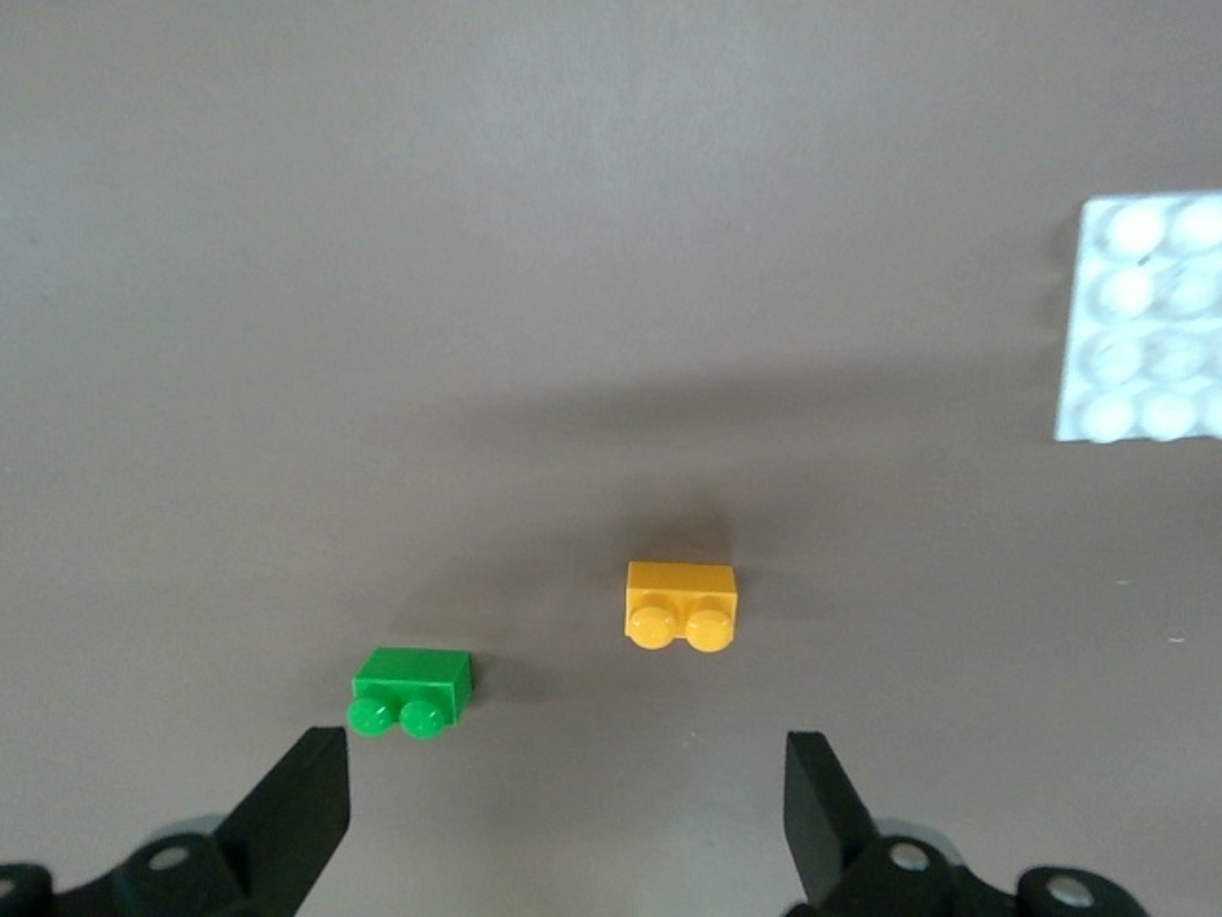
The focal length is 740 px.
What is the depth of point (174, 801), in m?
0.52
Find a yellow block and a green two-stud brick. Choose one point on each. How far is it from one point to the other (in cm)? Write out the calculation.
Yellow block: at (680, 602), depth: about 41.8 cm
Green two-stud brick: at (413, 690), depth: about 44.1 cm
Offset across the image: about 16.8 cm
Depth offset = 44.1 - 41.8 = 2.3 cm
Distance = sqrt(offset across the image^2 + depth offset^2) = sqrt(16.8^2 + 2.3^2) = 17.0 cm
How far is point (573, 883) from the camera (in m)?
0.53
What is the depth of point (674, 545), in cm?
44.4
